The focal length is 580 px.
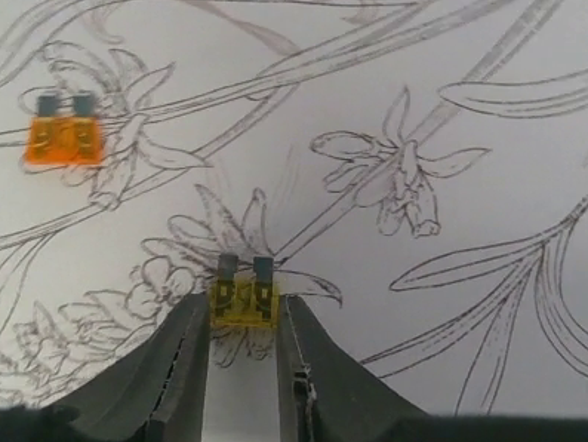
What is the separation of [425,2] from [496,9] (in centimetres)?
1.9

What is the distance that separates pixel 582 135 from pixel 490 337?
0.059 meters

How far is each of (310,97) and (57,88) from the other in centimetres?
6.7

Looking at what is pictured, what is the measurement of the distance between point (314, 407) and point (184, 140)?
0.308ft

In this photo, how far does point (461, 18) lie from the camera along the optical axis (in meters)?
0.160

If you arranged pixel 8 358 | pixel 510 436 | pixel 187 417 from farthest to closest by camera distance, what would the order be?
pixel 8 358, pixel 187 417, pixel 510 436

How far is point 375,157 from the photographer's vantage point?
0.517 ft

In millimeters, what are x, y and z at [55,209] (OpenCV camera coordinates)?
(-64, -3, 151)

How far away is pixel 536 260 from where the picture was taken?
161 millimetres

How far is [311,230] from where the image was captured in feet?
0.512

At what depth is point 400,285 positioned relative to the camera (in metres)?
0.158

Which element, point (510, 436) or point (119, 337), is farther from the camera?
point (119, 337)

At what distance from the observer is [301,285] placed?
155 millimetres

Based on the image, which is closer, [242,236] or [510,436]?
[510,436]

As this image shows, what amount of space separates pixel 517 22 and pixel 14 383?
166 millimetres

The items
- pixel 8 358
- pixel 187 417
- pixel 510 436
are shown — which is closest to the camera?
pixel 510 436

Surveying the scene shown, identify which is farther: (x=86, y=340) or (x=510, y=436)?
(x=86, y=340)

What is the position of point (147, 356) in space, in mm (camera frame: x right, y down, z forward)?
(-25, 23, 97)

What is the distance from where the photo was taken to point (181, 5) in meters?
0.154

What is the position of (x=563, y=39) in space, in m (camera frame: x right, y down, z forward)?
(0.072, -0.048, 0.162)

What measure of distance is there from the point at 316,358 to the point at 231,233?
0.202 ft

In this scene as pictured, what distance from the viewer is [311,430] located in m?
0.068

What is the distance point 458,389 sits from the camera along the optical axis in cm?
15.8
